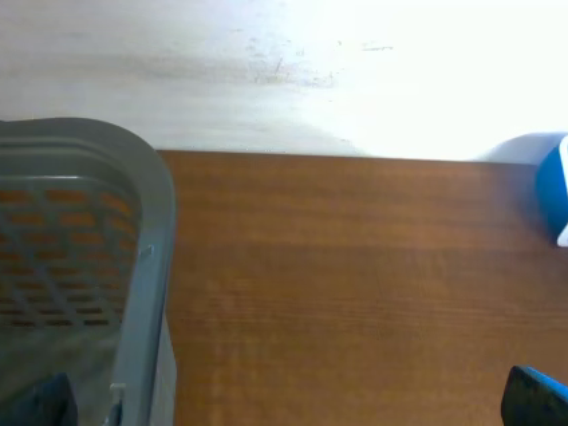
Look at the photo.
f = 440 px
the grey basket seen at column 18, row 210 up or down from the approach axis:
down
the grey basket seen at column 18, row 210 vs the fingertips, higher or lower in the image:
higher
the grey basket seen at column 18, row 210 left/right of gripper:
left
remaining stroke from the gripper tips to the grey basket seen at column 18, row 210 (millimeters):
193
